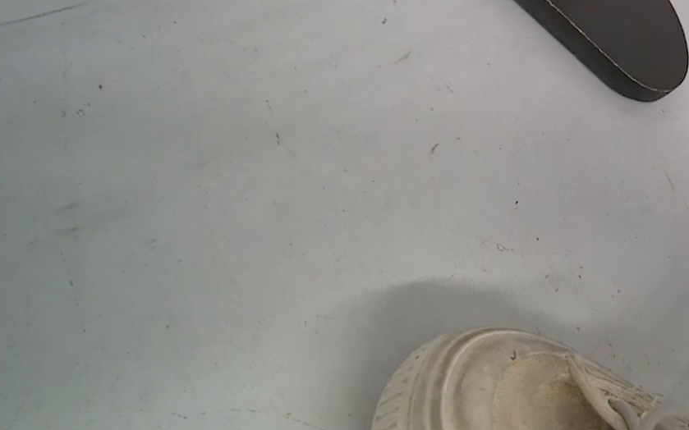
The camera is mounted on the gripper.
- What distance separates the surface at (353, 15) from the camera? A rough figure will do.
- 31 cm
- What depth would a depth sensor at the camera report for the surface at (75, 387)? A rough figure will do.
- 22 cm
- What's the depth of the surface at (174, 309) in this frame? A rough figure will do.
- 24 cm
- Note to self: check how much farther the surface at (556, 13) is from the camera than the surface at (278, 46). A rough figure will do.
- 6 cm
